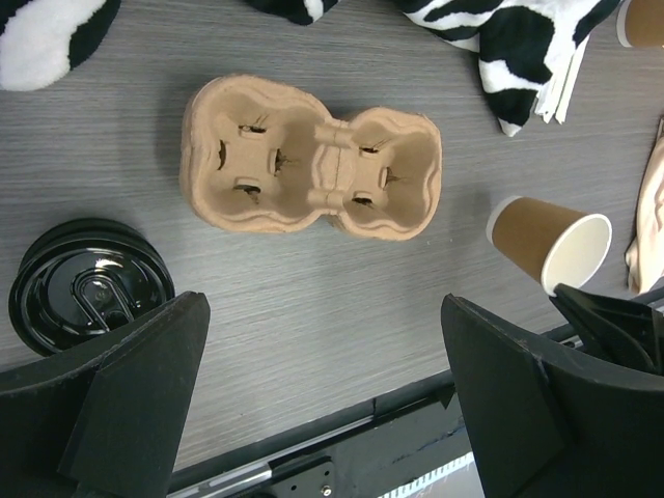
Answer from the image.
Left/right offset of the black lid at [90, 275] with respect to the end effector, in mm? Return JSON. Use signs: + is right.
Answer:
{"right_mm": -149}
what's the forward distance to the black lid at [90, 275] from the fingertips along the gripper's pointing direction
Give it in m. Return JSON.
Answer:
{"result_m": 0.071}
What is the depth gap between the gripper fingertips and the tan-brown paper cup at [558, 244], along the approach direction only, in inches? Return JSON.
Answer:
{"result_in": 6.2}
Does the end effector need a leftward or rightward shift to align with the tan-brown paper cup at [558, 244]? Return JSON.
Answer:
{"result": "right"}
